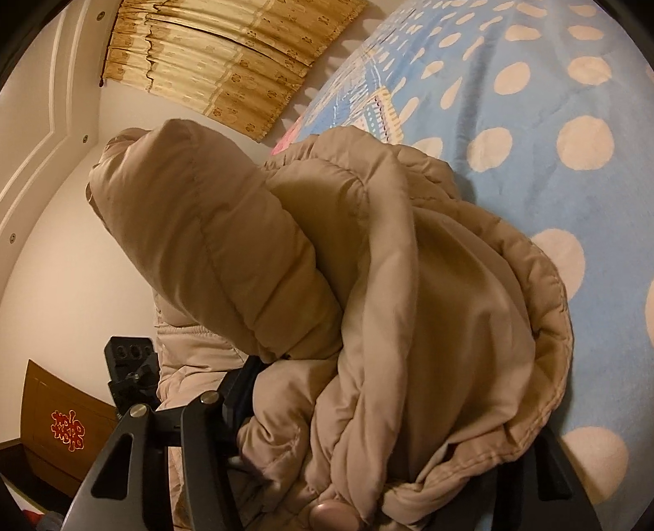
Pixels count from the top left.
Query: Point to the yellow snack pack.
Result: no yellow snack pack in view
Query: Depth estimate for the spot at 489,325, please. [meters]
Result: about 0.059 meters
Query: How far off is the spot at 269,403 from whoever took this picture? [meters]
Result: about 0.070 meters
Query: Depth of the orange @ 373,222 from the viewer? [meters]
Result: no orange visible
